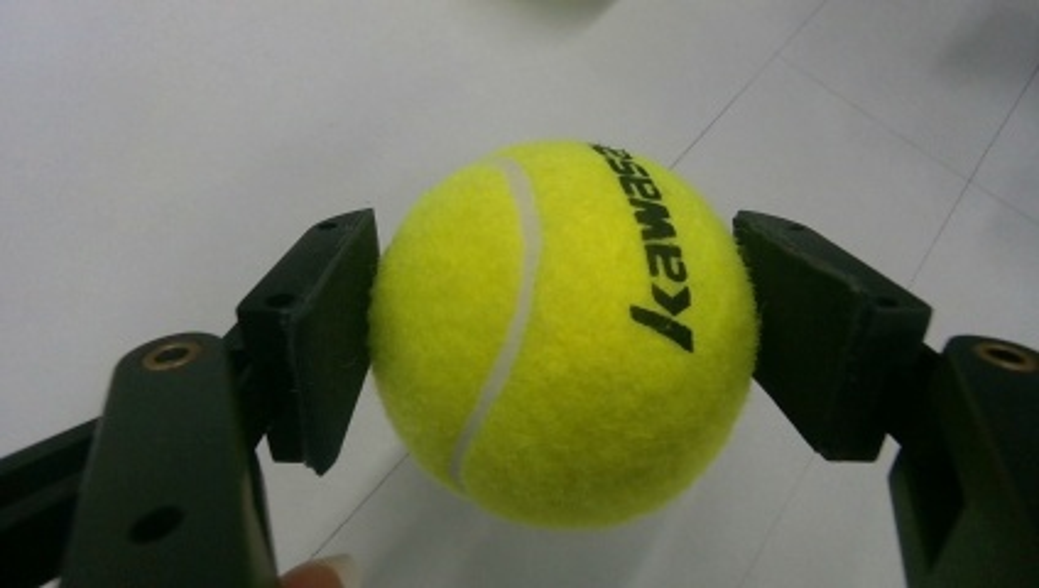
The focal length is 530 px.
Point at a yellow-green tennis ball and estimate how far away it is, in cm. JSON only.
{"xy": [564, 317], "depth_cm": 6.0}
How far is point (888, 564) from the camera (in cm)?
15.1
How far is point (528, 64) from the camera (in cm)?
21.0
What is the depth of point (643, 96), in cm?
21.1
